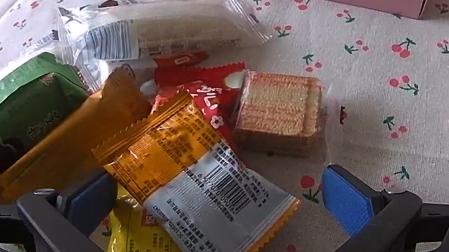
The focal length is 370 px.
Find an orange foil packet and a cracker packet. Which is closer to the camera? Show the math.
Orange foil packet: pixel (61, 159), depth ~ 16.0 cm
Cracker packet: pixel (218, 208), depth ~ 13.2 cm
Depths: 13.2 < 16.0
Answer: cracker packet
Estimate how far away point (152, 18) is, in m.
0.20
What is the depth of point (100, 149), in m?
0.15
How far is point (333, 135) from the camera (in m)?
0.17
